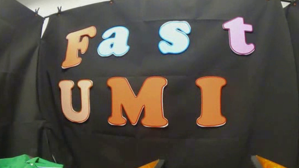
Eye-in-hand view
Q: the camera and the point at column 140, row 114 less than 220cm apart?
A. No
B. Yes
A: B
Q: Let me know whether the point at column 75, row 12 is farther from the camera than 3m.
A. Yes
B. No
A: B
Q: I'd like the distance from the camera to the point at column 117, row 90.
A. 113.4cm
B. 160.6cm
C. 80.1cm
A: A
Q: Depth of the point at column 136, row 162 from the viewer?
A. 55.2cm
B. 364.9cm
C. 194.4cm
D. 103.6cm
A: D
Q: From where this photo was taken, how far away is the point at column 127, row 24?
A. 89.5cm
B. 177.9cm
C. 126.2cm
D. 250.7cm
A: C
